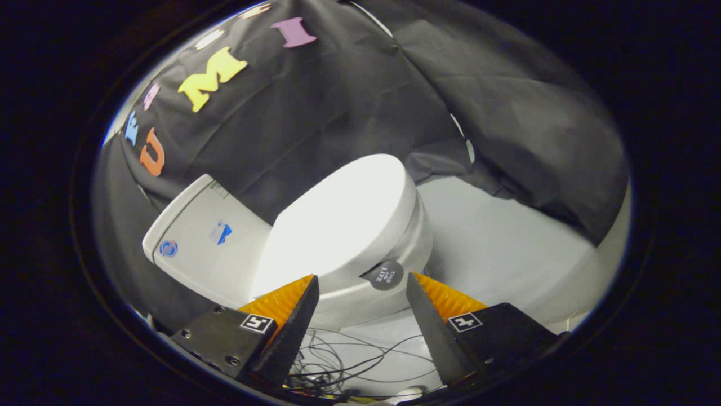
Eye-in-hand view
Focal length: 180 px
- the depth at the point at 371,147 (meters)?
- 0.966 m
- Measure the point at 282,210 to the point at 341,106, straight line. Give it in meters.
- 0.809 m
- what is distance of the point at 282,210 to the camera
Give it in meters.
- 1.104 m
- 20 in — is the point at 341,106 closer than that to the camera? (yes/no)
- No
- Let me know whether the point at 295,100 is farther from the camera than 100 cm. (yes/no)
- No
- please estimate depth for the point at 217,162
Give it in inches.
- 28.7 in
